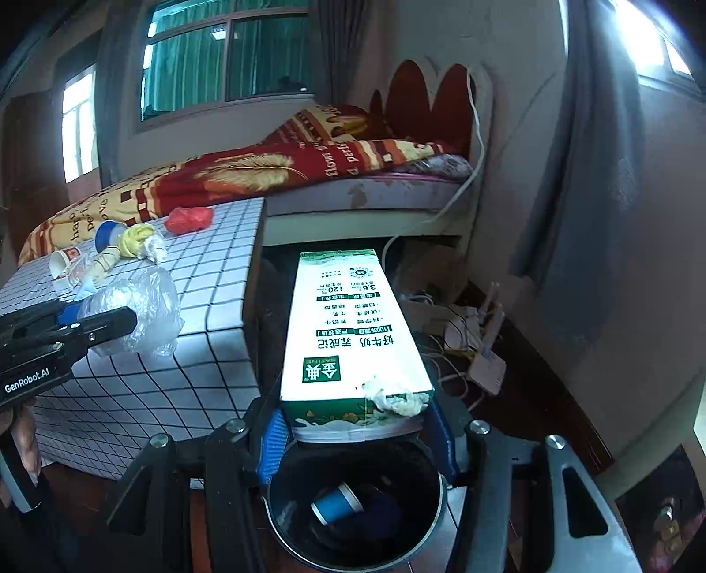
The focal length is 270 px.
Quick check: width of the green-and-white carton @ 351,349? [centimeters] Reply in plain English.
The physical width of the green-and-white carton @ 351,349 comes out to 5.1 cm.
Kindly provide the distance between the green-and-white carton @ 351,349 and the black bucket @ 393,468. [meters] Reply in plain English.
The actual distance between the green-and-white carton @ 351,349 and the black bucket @ 393,468 is close to 0.409 m.
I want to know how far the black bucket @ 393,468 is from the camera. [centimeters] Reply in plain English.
In this image, the depth of the black bucket @ 393,468 is roughly 40.5 cm.
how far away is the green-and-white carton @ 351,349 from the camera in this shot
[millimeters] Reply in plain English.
Relative to the camera, the green-and-white carton @ 351,349 sits at a depth of 103 mm.
